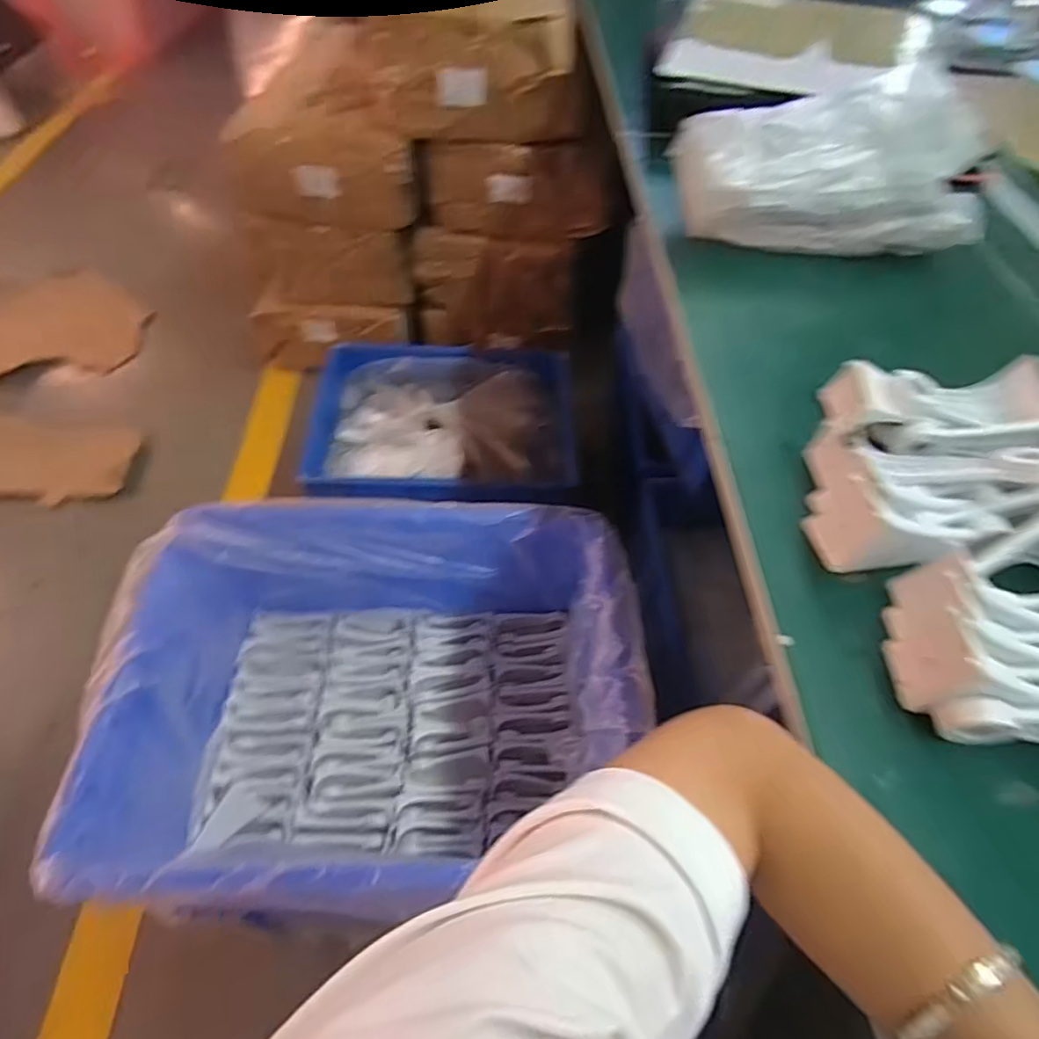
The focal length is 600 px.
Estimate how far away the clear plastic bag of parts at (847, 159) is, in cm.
60.1
